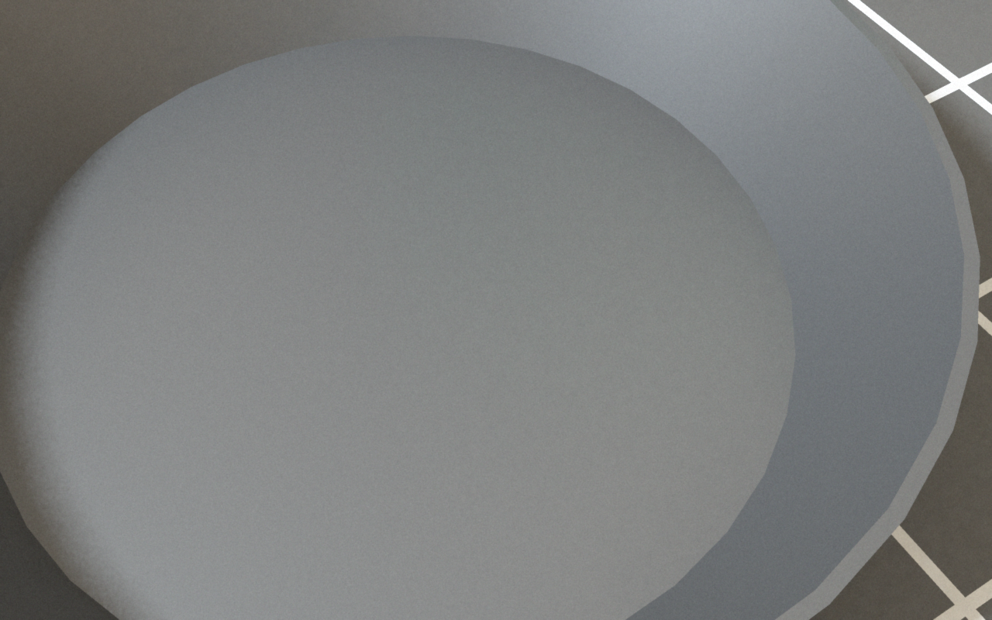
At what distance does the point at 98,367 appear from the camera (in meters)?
0.26

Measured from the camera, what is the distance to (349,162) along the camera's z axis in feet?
0.97

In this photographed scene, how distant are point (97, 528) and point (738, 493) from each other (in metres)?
0.13

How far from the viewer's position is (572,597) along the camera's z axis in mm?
224

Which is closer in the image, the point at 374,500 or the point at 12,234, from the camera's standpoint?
the point at 374,500

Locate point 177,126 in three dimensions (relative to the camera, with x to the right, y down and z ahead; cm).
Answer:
(-8.4, -4.8, 30.2)

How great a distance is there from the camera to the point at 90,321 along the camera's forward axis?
10.40 inches

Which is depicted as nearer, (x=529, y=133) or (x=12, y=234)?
(x=12, y=234)

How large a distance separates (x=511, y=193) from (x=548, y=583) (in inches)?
4.10

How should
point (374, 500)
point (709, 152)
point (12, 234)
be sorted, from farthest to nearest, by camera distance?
point (709, 152) → point (12, 234) → point (374, 500)

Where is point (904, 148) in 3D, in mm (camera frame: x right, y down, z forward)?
(89, -35, 249)

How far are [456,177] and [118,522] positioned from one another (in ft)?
0.39

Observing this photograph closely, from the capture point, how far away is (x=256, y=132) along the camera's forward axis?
30.1cm

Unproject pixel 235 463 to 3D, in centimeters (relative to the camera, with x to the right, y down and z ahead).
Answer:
(-5.5, 3.3, 24.2)

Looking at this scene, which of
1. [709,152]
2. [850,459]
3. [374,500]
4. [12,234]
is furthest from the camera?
[709,152]

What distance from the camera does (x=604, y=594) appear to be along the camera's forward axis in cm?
22.4

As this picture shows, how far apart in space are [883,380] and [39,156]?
206 millimetres

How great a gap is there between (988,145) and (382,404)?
177 mm

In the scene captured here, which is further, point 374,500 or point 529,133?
point 529,133

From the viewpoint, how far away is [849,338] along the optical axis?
0.798ft

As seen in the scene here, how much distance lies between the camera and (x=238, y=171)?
29.3 cm

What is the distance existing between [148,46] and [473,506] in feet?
0.51

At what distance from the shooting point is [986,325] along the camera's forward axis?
268mm
